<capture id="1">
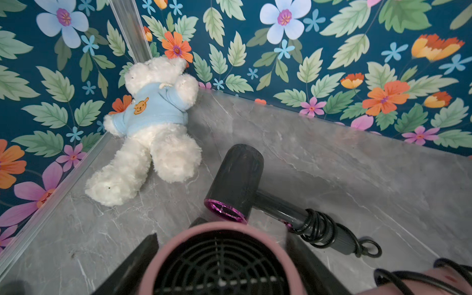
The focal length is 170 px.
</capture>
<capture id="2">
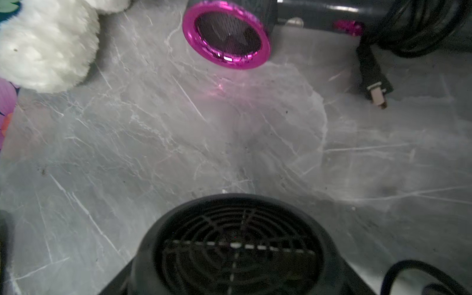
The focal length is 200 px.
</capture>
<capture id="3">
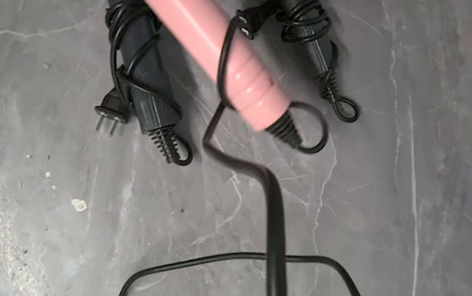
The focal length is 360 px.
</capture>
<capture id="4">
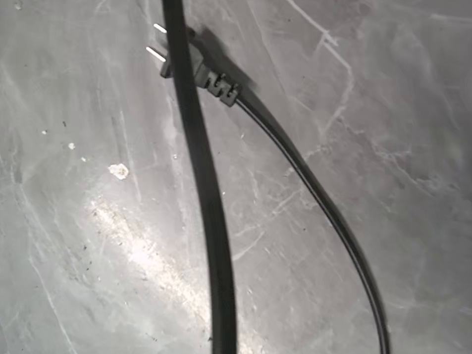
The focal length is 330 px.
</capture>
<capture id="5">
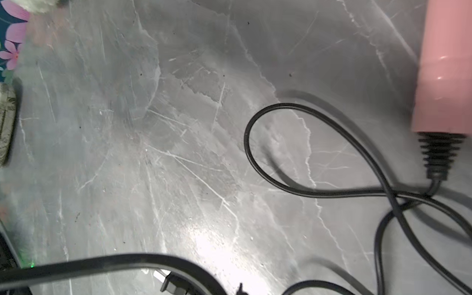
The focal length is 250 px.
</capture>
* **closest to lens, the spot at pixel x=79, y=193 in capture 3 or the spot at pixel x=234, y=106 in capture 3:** The spot at pixel x=234, y=106 in capture 3
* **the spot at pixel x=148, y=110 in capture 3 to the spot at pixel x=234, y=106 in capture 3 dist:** 0.101 m
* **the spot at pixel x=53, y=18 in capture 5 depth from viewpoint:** 0.440 m
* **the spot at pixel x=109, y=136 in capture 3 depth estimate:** 0.349 m
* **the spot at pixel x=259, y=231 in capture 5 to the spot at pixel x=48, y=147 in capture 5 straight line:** 0.398 m
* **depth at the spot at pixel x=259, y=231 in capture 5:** 0.236 m
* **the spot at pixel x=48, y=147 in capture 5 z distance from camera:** 0.416 m
